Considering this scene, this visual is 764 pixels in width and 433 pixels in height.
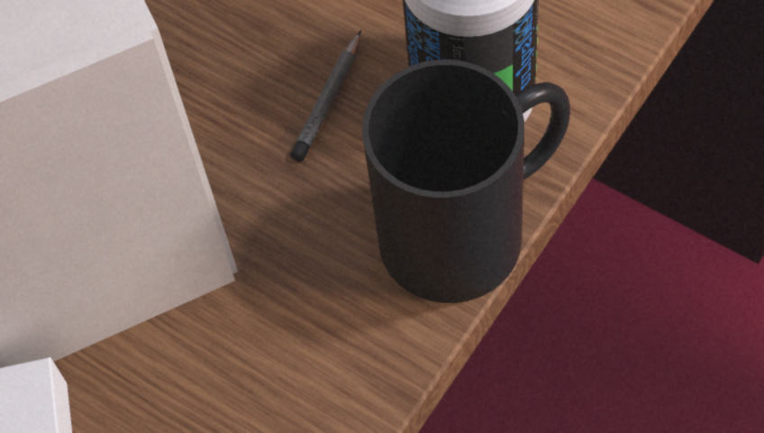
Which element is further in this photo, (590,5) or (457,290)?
(590,5)

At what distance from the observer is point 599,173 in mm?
1788

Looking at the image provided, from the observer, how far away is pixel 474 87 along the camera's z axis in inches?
29.73

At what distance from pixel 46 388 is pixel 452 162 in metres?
0.240

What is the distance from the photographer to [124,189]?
2.323ft

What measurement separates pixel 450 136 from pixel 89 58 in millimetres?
233

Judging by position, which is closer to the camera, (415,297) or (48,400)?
(48,400)

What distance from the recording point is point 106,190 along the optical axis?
70.2 centimetres

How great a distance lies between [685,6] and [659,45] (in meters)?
0.031

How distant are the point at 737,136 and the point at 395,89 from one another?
88.8cm

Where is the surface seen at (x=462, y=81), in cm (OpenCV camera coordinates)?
(3.9, -6.5, 75.5)

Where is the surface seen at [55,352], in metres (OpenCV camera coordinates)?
(-0.168, 0.070, 0.799)

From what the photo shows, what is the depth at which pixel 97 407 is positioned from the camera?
792mm

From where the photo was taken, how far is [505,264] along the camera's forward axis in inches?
31.38

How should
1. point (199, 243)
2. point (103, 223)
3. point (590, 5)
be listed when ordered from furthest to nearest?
1. point (590, 5)
2. point (199, 243)
3. point (103, 223)

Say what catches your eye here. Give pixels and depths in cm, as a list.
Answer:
- mug [452, 151]: 81.4 cm

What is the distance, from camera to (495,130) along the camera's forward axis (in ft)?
2.546

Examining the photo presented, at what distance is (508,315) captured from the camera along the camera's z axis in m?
1.730
